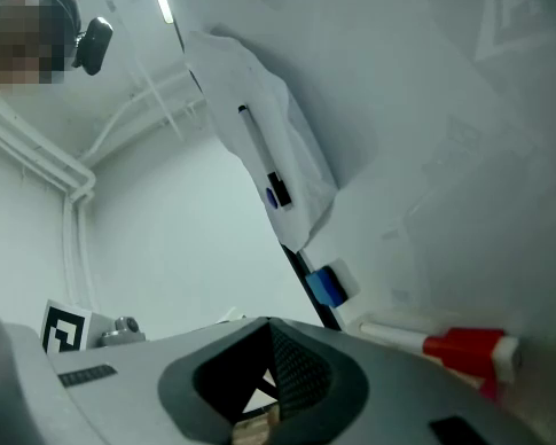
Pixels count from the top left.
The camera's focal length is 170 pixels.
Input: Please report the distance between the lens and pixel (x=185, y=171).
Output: 170.7 cm
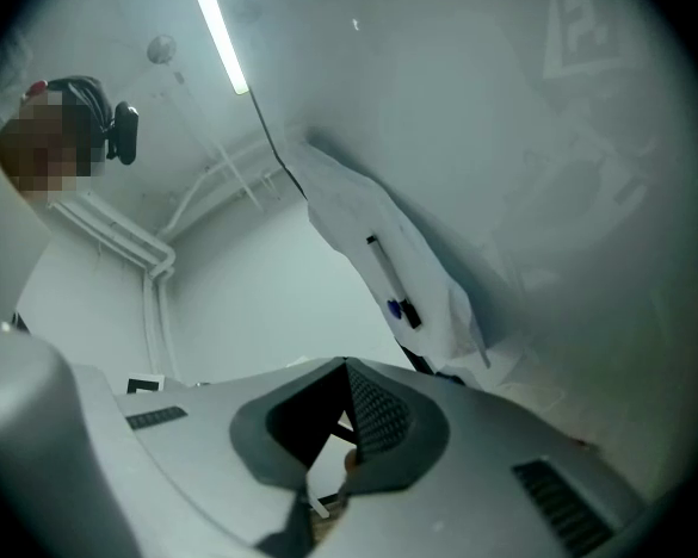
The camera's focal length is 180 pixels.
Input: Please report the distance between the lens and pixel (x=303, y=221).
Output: 186.9 cm
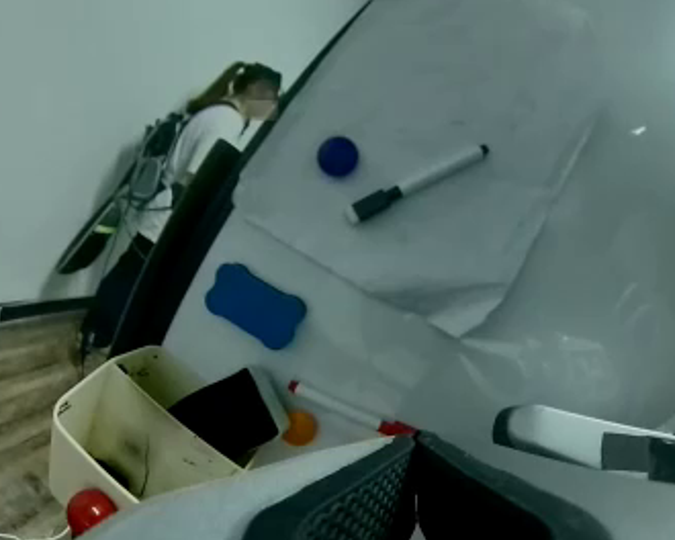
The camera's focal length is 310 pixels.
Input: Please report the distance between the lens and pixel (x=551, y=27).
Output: 18.0 cm
